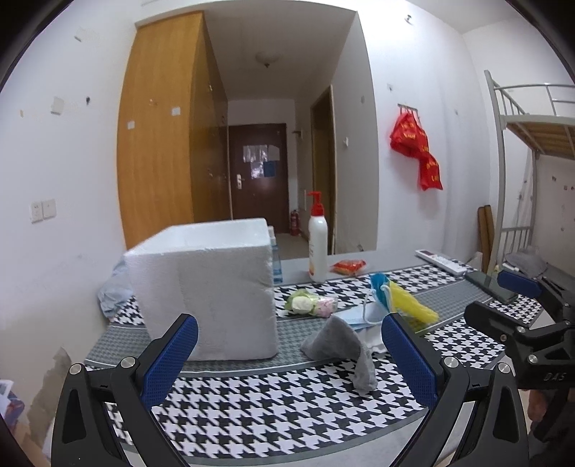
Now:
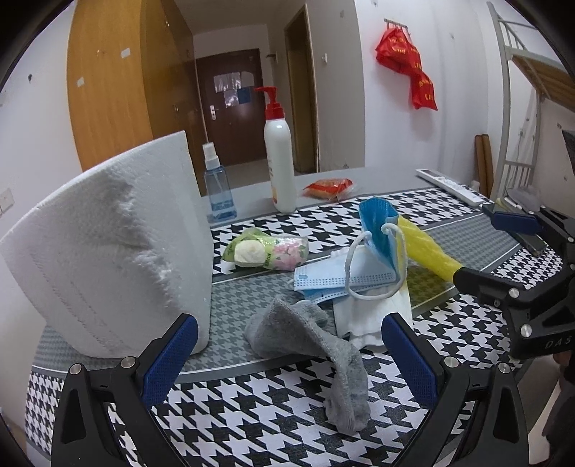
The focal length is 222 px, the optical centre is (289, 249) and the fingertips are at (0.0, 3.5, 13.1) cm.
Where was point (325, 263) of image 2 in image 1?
[349, 311]
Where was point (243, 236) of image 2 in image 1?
[297, 293]
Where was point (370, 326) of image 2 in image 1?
[375, 342]
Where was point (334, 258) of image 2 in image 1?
[354, 308]
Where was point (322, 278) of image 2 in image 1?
[348, 319]
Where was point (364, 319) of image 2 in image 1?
[372, 340]
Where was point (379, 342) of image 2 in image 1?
[381, 350]
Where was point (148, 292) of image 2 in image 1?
[262, 311]
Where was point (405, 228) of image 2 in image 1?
[396, 289]
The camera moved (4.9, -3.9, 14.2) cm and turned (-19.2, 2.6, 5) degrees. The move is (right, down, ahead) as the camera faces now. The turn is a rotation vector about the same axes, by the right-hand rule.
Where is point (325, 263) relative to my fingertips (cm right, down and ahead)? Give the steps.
In image 1: (349, 311)
Lens distortion: too large to triangulate
Depth by eye ≈ 20.8 cm
Right of the camera = (x − centre x) × depth ÷ focal length = (325 − 289) × 20.8 ÷ 222 = 3.4 cm
Down from the camera = (y − centre y) × depth ÷ focal length = (263 − 249) × 20.8 ÷ 222 = 1.3 cm
From the fingertips = (right, down, depth) − fingertips = (3.4, 1.3, 20.8) − (0.0, 3.5, 13.1) = (3.4, -2.2, 7.7) cm
Would closing now pinch that exact spot? no
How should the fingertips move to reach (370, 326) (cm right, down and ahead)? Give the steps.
In image 1: (375, 342)
Lens distortion: too large to triangulate
Depth by eye ≈ 15.8 cm
Right of the camera ≈ 6.4 cm
Down from the camera ≈ 6.0 cm
From the fingertips = (right, down, depth) − fingertips = (6.4, 6.0, 15.8) − (0.0, 3.5, 13.1) = (6.4, 2.5, 2.7) cm
Would closing now pinch that exact spot? no
